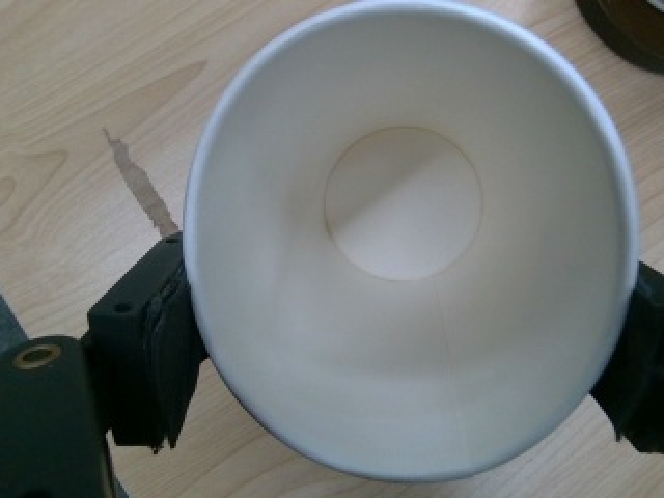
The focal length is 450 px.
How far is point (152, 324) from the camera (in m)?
0.070
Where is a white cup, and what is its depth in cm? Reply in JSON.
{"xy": [413, 206], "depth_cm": 13.6}
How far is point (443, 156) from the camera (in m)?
0.129
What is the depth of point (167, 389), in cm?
7.4
